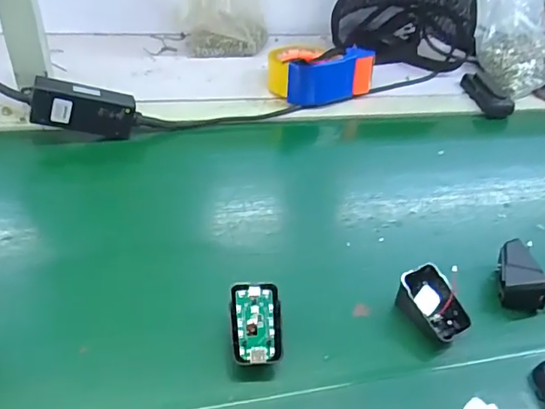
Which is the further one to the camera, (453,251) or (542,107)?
(542,107)

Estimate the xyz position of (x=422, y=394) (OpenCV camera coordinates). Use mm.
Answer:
(129, 163, 431)

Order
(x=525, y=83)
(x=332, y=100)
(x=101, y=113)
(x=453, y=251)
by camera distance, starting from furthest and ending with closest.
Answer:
(x=525, y=83), (x=332, y=100), (x=101, y=113), (x=453, y=251)

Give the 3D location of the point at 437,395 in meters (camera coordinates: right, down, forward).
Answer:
(0.141, 0.163, 0.428)

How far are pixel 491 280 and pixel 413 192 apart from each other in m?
0.15

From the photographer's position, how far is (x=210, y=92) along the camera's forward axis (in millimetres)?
762

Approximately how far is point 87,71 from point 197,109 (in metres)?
0.21

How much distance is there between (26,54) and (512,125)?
2.368 ft

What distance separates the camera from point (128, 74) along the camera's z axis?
0.78 meters

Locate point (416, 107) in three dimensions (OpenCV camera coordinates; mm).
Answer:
(231, -155, 801)

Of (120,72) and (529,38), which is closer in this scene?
(120,72)

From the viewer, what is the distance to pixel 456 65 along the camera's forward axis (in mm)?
900

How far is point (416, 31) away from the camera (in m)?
0.97

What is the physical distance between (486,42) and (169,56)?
564 millimetres

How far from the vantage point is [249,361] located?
1.347ft

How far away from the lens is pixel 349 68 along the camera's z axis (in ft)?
2.44

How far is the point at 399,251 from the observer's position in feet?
1.80

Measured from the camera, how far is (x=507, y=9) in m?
0.88

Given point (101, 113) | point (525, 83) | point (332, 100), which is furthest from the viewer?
point (525, 83)

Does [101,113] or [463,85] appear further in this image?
[463,85]

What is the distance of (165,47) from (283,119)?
28.3 centimetres

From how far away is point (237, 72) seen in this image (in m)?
0.83

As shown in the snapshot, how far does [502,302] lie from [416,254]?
97 millimetres
